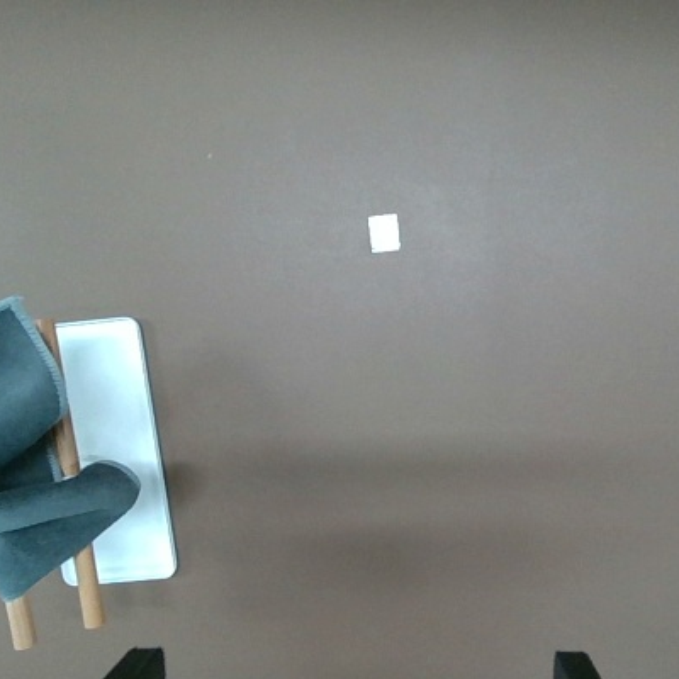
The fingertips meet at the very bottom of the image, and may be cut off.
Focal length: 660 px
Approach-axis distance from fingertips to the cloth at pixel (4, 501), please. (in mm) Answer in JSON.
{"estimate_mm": 259}

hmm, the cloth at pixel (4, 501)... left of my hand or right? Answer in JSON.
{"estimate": "left"}

